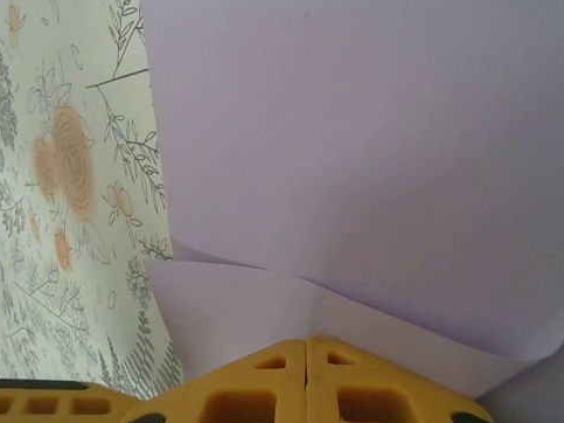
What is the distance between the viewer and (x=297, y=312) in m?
0.098

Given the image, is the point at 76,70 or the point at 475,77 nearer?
the point at 475,77

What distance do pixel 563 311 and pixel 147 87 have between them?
111 mm

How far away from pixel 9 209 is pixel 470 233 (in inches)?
11.90

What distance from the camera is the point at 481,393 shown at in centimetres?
6.8

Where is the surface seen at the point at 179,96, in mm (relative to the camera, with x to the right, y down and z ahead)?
(-26, -29, 116)

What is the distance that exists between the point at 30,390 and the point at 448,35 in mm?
137

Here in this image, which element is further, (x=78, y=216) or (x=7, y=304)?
(x=7, y=304)

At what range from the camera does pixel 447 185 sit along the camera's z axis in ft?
0.217

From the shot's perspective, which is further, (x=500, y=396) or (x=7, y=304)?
(x=7, y=304)

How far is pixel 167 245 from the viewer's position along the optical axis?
0.452 ft

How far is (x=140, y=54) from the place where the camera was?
0.415 feet

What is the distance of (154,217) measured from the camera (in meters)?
0.140

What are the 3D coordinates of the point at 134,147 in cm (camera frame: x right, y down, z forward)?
(-4.4, -1.9, 14.1)

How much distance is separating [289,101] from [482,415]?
6.1cm

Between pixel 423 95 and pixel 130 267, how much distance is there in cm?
12.7

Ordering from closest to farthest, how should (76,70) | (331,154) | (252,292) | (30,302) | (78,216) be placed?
(331,154) → (252,292) → (76,70) → (78,216) → (30,302)

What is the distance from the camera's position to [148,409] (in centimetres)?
6.8

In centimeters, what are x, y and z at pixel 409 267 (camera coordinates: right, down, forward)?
(2.1, 0.9, 7.4)

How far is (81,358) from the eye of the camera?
23.6cm

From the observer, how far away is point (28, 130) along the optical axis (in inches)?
8.91

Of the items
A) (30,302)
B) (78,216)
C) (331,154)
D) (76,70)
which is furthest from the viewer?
(30,302)
